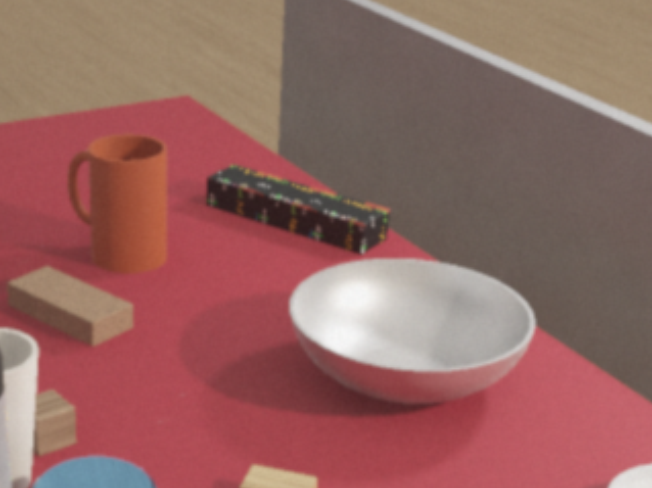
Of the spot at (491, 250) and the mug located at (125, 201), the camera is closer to the mug located at (125, 201).
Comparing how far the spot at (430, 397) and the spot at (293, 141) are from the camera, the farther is the spot at (293, 141).
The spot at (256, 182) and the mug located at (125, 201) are 0.20 m apart.
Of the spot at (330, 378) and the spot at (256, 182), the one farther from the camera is the spot at (256, 182).
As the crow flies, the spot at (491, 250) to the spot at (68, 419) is 0.63 m.
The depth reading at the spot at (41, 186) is 1.45 m.
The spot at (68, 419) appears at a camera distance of 0.99 m.
